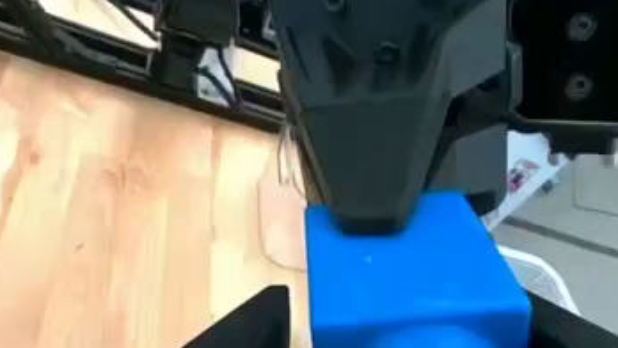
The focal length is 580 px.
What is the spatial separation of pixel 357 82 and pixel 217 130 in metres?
0.613

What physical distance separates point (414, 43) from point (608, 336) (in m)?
0.089

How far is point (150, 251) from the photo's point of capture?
56.0cm

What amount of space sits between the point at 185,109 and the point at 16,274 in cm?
31.9

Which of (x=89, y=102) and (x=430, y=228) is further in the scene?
(x=89, y=102)

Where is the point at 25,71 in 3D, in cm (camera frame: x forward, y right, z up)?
(65.6, -31.4, 11.2)

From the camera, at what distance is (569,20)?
0.558 feet

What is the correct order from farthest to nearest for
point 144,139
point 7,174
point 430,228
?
point 144,139 > point 7,174 > point 430,228

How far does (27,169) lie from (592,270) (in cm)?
273.2

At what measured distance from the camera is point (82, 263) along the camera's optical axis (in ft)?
1.695

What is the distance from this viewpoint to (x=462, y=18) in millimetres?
138

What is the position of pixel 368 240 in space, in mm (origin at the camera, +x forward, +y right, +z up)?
(105, 11, -12)

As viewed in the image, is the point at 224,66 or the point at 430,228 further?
the point at 224,66

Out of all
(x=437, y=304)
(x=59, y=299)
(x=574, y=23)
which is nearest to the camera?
(x=437, y=304)

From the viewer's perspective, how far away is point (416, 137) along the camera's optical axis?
11.8cm

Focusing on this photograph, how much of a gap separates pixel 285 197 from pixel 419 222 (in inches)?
23.53

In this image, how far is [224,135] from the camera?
0.736m

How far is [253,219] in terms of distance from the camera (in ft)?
2.150

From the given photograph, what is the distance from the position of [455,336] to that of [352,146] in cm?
5.0

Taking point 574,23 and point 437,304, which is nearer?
point 437,304

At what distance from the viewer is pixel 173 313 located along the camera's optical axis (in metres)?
0.522

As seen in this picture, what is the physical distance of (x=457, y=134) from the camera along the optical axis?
0.531 ft

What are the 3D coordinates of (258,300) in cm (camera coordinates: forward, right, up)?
(9.5, -0.8, -2.1)
